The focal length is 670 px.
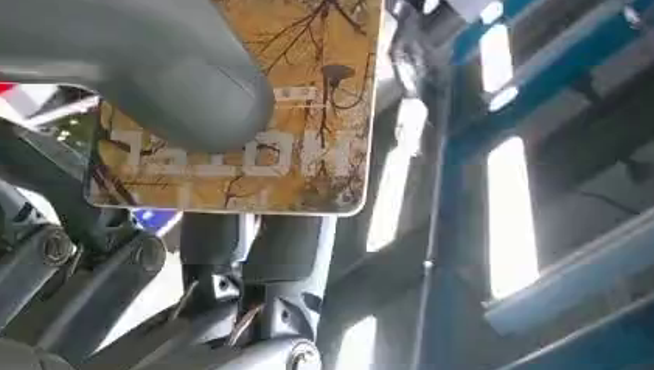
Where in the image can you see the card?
[258,13]

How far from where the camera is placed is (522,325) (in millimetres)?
2853

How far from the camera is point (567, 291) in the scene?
8.982ft

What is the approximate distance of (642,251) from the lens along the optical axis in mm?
2589

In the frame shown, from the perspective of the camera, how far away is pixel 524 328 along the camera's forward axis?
2.859 m
